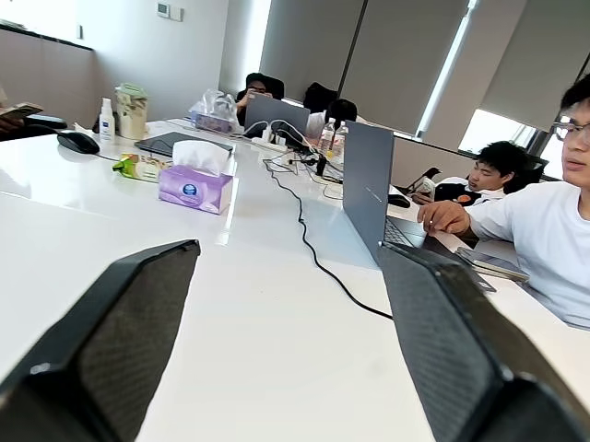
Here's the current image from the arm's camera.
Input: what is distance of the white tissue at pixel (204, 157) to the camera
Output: Estimated at 55.6cm.
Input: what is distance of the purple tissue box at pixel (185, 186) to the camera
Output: Estimated at 53.7cm.
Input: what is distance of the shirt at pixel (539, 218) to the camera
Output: Estimated at 71.8cm.
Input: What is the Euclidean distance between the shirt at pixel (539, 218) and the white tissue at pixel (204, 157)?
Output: Approximately 83.4cm.
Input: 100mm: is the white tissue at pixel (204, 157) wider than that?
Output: No.
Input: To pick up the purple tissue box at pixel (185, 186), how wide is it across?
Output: Approximately 7.0cm.
